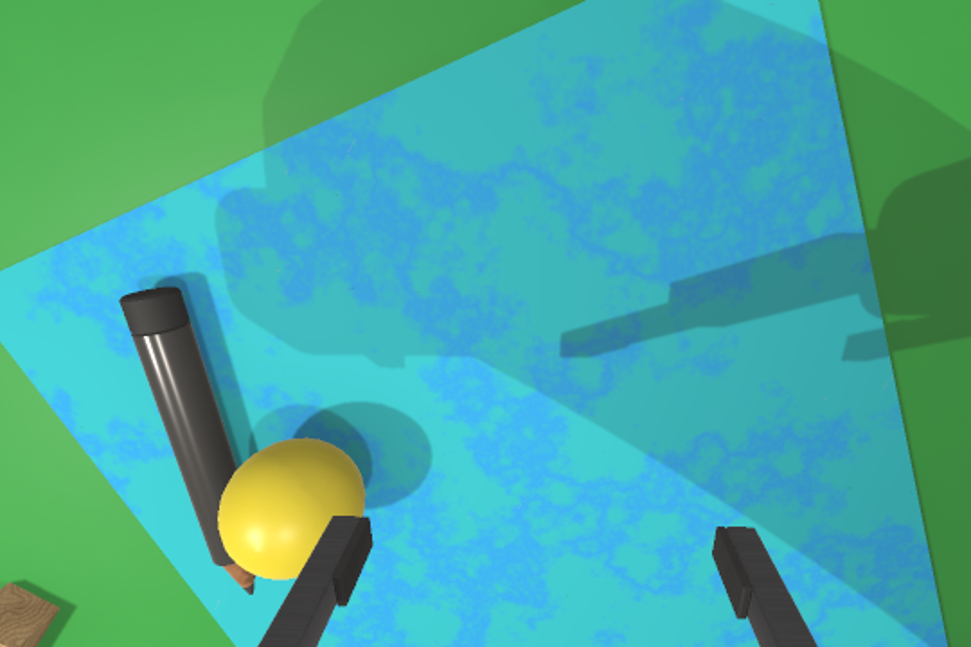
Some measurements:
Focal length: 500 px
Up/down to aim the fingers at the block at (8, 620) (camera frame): down
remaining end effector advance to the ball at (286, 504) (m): 0.034
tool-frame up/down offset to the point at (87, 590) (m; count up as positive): -0.109
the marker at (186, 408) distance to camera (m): 0.184
